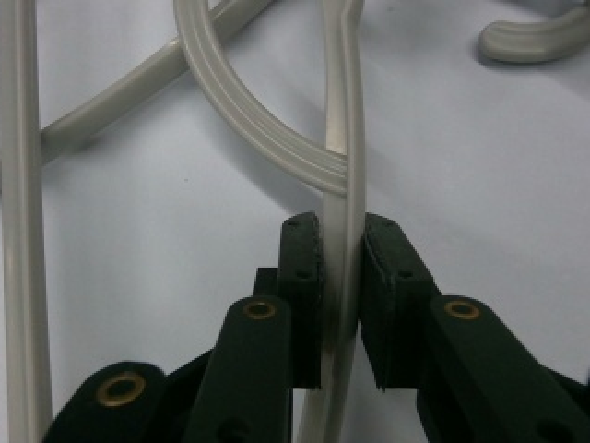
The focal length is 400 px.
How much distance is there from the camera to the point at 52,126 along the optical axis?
4.67 inches

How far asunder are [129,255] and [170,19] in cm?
8.5

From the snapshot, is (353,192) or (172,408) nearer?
(172,408)

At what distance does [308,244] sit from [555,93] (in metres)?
0.091

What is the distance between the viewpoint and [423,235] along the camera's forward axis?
4.49 inches

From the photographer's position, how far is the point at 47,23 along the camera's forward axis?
0.152m

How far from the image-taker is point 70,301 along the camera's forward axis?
128 millimetres

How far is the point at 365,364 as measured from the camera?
0.100m

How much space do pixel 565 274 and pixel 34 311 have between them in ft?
0.440

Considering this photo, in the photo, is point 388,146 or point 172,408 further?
point 388,146

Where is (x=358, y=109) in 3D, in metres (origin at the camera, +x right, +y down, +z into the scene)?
(0.014, -0.025, 0.090)

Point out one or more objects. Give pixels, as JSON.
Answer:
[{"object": "thin grey hanger bar", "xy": [338, 229]}]

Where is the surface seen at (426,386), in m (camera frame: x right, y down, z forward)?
(0.023, 0.029, 0.069)

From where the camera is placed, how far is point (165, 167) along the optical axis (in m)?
0.132

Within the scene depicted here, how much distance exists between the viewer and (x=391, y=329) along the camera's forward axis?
2.83 inches

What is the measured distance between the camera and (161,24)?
0.143 m

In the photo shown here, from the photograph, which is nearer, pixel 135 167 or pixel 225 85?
pixel 225 85

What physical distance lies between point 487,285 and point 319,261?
0.181ft
